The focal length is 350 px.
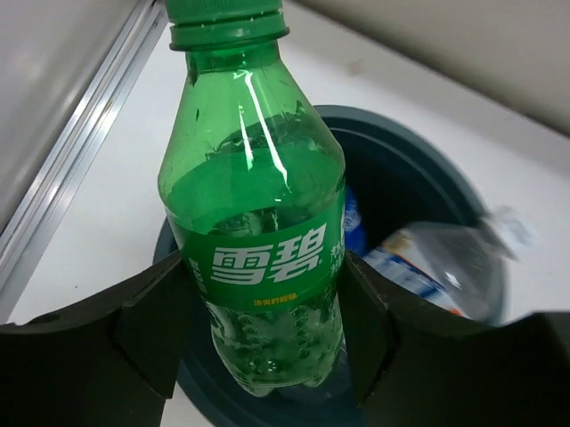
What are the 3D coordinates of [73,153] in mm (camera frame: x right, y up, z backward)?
(-271, 84, -459)

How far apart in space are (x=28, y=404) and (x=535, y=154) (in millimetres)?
666

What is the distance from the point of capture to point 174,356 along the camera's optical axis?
11.9 centimetres

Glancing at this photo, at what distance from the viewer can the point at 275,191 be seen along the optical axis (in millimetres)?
97

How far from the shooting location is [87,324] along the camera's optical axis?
0.069 m

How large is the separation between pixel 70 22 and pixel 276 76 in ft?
1.465

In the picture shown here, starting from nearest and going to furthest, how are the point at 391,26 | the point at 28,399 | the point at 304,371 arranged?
the point at 28,399 < the point at 304,371 < the point at 391,26

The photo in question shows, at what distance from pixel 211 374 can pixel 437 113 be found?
48.9 cm

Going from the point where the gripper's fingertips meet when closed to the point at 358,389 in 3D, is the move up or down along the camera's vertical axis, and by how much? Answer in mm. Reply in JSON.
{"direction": "down", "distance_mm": 37}

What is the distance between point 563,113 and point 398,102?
0.244 m

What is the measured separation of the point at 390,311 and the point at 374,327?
0.44 inches

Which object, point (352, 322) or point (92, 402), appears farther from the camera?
point (352, 322)

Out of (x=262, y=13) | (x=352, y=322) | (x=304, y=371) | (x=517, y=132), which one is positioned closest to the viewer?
(x=262, y=13)

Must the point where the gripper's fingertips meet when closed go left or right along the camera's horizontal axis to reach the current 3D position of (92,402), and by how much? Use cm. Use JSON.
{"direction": "left", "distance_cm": 3.3}

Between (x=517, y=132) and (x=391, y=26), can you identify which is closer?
(x=391, y=26)

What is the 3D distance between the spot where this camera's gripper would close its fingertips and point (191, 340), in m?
0.107

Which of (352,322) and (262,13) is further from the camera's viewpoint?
(352,322)

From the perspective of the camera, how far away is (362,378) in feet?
0.338

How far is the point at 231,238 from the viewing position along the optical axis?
0.330 ft

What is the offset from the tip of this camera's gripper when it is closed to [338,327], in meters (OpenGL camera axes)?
(0.031, -0.031, -0.001)

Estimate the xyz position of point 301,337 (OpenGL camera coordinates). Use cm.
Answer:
(0.9, -4.6, -13.2)

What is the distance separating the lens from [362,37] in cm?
52.4

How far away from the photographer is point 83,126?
46.6cm

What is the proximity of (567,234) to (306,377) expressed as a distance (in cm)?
57.2

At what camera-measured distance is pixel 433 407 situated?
0.061m

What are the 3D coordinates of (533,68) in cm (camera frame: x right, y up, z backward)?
(33.9, 19.8, -46.0)

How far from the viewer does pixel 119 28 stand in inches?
19.74
